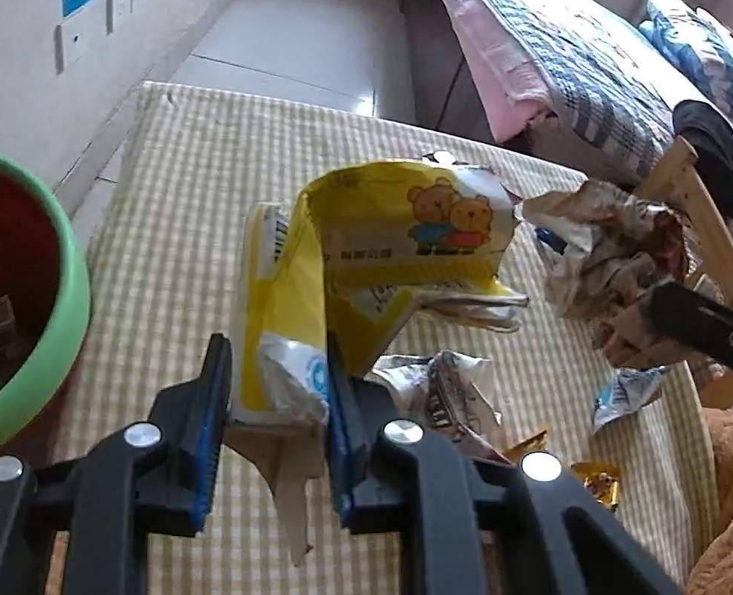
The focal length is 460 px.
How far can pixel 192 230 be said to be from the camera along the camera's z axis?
0.311m

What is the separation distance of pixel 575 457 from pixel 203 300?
0.305m

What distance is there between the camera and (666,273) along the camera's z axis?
0.524 feet

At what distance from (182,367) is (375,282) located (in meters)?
0.179

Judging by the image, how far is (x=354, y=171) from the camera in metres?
0.115

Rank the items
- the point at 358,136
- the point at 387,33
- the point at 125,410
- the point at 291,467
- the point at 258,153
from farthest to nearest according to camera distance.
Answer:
1. the point at 387,33
2. the point at 358,136
3. the point at 258,153
4. the point at 125,410
5. the point at 291,467

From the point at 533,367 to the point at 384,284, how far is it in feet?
0.902

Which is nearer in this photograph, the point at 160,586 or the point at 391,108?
the point at 160,586

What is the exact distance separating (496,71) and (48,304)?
798 mm

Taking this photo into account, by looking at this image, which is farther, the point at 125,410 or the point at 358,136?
the point at 358,136

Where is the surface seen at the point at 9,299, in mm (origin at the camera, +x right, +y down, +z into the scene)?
(-340, 14, 346)

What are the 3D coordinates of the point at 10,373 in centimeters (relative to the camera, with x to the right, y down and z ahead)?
(-34.9, 9.2, 35.6)

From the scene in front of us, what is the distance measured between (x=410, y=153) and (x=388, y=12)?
1.842 metres

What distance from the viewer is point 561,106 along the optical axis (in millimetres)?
618

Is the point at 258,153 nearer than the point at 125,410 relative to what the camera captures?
No

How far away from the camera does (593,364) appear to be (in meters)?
0.383

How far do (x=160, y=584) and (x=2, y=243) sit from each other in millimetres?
303

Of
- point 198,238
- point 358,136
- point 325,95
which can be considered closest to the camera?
point 198,238

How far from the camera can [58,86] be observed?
0.567 metres

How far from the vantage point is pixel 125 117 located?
2.929 ft

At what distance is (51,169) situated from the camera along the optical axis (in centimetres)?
64.6

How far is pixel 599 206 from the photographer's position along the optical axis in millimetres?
171

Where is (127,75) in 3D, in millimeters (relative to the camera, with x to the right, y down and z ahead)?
(-524, -493, 835)
